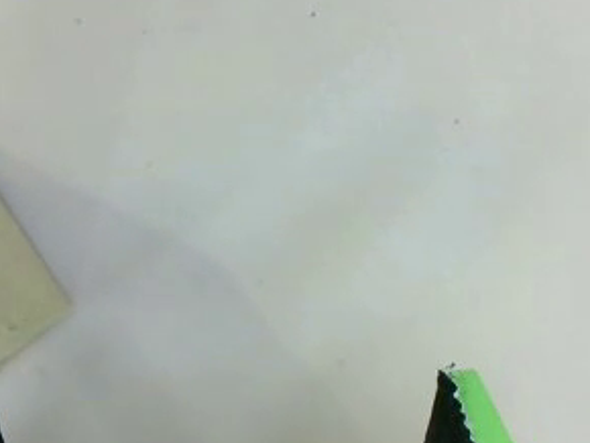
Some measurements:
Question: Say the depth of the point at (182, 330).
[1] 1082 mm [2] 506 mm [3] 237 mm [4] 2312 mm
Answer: [3] 237 mm

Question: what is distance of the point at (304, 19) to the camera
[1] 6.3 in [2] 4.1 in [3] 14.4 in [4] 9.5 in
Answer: [4] 9.5 in

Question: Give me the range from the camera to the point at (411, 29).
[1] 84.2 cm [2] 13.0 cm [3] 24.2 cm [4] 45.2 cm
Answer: [3] 24.2 cm

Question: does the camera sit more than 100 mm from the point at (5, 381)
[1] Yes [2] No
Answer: [1] Yes

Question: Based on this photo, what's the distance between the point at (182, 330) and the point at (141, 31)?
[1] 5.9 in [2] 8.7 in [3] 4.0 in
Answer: [3] 4.0 in

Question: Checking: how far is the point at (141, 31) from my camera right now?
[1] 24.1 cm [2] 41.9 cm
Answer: [1] 24.1 cm

